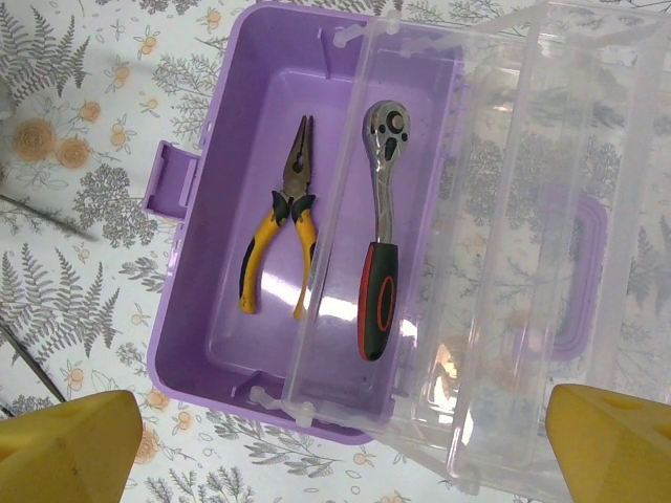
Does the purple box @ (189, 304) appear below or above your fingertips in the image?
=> above
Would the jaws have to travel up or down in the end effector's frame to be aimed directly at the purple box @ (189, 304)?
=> down
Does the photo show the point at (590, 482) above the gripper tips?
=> no
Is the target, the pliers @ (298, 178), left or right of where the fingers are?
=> left
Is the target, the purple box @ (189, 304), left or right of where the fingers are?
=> left
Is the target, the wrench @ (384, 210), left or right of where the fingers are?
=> right
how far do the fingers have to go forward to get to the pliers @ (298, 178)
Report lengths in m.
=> 0.245
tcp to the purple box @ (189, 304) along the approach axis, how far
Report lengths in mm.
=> 173
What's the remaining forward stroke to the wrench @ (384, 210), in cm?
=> 15.2
